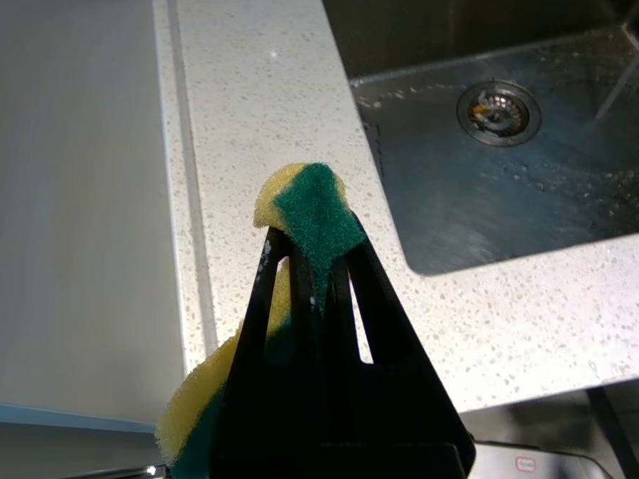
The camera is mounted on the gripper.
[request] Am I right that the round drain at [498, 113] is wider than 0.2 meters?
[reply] Nope.
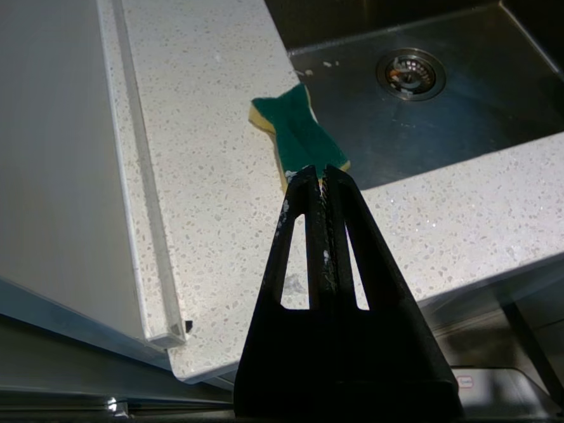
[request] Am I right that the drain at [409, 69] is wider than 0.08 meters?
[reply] Yep.
